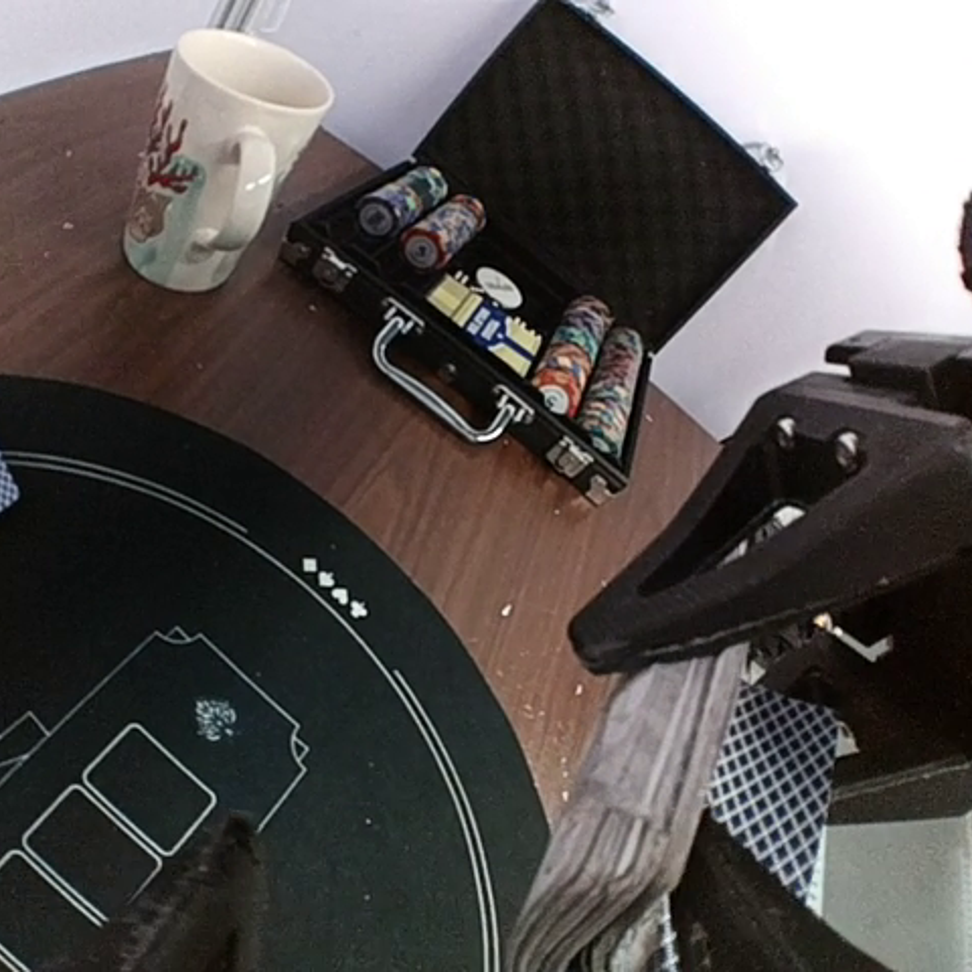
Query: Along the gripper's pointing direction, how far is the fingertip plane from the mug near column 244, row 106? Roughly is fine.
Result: That'd be 11 in.
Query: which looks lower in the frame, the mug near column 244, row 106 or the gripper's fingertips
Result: The gripper's fingertips are lower in the frame.
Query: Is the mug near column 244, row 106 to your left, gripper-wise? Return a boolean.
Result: true
